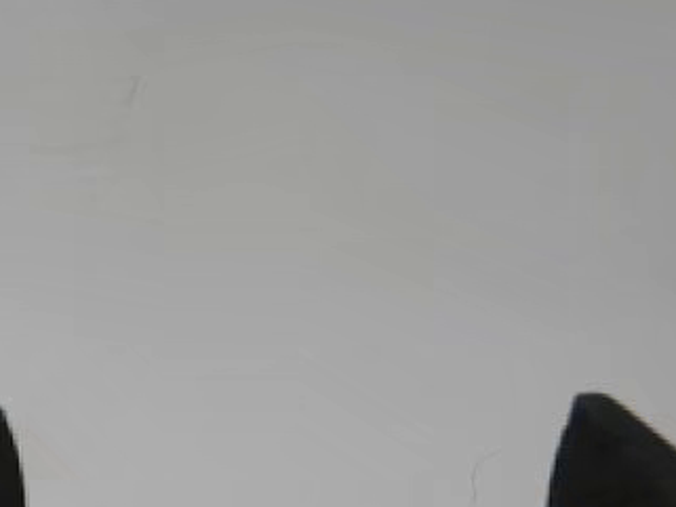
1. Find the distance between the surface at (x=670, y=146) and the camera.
around 0.448 metres
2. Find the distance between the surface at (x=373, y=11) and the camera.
around 0.493 metres
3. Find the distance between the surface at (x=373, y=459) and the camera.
around 0.352 metres
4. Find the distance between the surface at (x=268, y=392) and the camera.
around 0.366 metres
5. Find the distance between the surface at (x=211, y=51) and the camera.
around 0.472 metres
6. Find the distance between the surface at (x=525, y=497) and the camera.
around 0.346 metres
